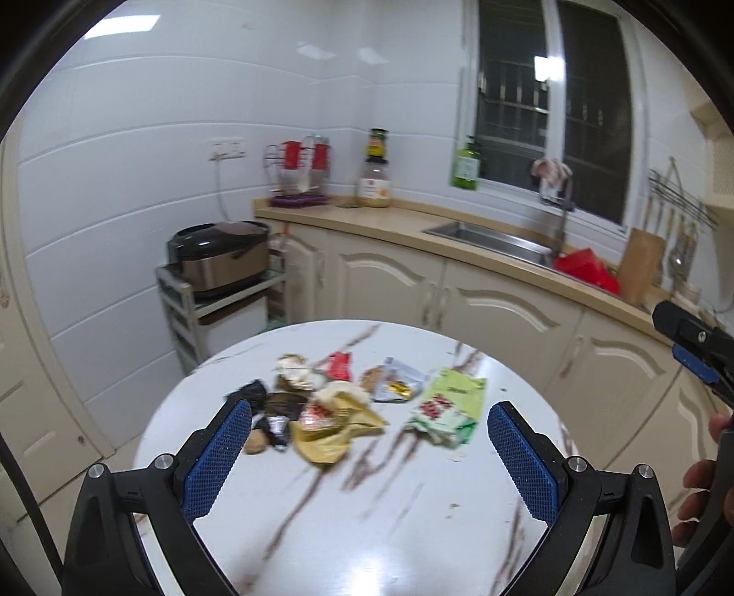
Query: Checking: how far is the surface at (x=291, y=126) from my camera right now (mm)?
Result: 1171 mm.
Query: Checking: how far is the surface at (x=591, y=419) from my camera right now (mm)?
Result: 826 mm.
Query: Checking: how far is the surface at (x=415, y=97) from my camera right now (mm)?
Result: 1177 mm.
